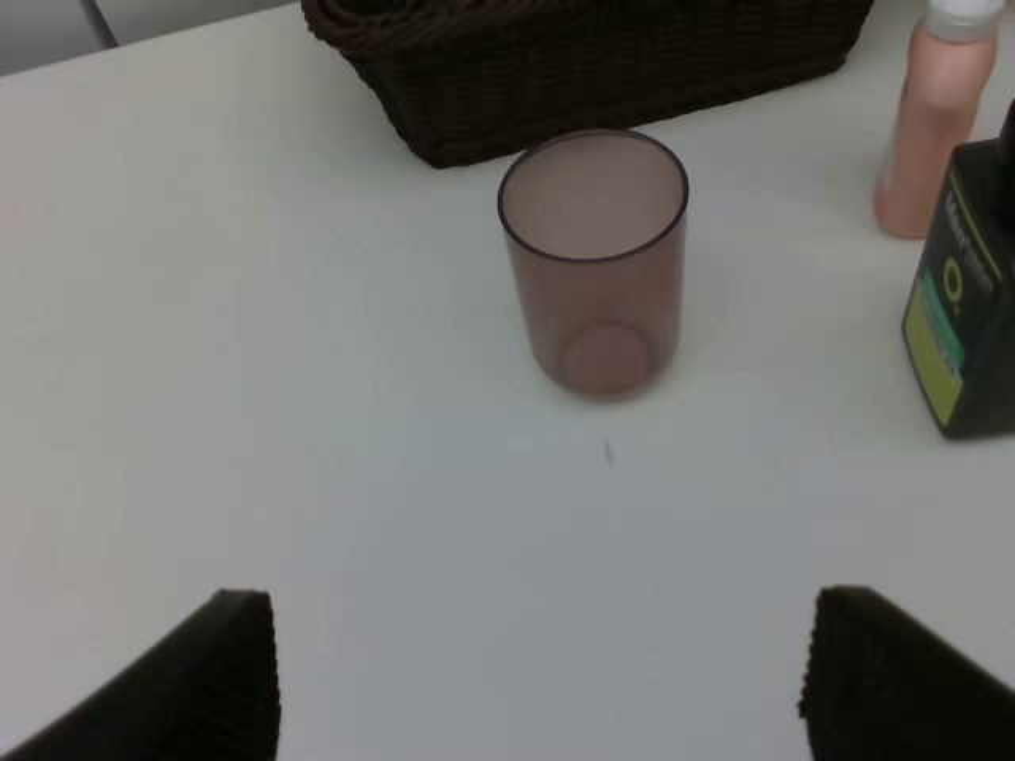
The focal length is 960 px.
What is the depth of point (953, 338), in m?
0.339
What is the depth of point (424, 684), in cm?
33.8
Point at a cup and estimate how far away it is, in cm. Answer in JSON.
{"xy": [595, 262], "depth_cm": 31.9}
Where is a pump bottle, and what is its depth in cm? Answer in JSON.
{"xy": [965, 303], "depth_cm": 32.4}
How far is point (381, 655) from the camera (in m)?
0.345
